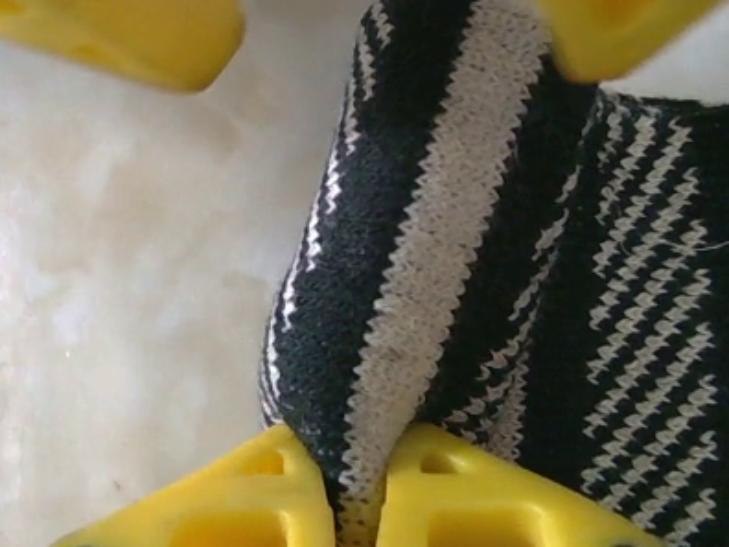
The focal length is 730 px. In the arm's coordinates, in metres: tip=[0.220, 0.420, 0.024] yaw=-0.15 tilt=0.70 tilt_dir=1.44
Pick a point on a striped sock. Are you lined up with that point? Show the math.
Striped sock: pixel (648, 299)
Where the gripper would land if it went straight down: (337, 461)
Offset right in the image ≈ 0.046 m
Offset up in the image ≈ 0.023 m
Image right, in the arm's axes = (cos(yaw), sin(yaw)) = (cos(-0.15), sin(-0.15)) = (0.989, -0.149)
Image up, in the arm's axes = (-sin(yaw), cos(yaw)) = (0.149, 0.989)
Move = offset right * image right + offset up * image up = 0.046 * (0.989, -0.149) + 0.023 * (0.149, 0.989) = (0.049, 0.016) m
Goal = tip + move = (0.220, 0.420) + (0.049, 0.016) = (0.269, 0.436) m
Length of the move = sqrt(0.049^2 + 0.016^2) = 0.052 m
Lined up (within 0.02 m)? 0.052 >= 0.02, so no
